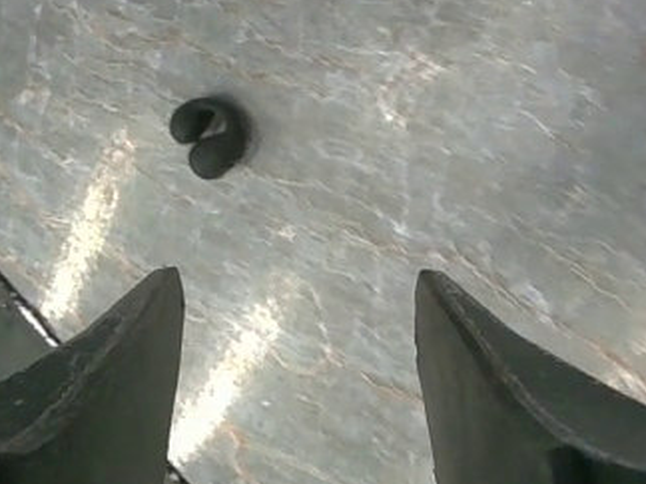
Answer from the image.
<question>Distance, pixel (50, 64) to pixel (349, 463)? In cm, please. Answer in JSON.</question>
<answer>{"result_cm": 18.0}</answer>
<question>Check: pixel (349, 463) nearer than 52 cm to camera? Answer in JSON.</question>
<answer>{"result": true}</answer>
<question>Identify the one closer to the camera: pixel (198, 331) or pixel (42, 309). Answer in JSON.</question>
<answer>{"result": "pixel (198, 331)"}</answer>
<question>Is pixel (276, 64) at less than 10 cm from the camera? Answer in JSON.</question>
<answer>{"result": false}</answer>
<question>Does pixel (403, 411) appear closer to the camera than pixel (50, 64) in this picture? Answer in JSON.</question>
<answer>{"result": true}</answer>
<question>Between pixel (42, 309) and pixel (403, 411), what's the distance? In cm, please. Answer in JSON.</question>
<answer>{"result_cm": 17.0}</answer>
